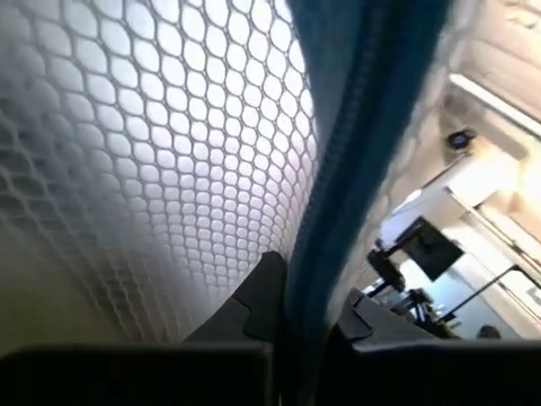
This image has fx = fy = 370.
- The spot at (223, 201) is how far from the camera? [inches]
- 4.8 inches
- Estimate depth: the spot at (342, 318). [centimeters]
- 6.7 centimeters
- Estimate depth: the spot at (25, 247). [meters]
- 0.103 meters
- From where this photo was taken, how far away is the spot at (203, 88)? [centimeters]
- 10.1 centimeters
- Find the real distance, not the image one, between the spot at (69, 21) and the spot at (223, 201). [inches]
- 2.6 inches
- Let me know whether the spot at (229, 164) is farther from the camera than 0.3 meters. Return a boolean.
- false
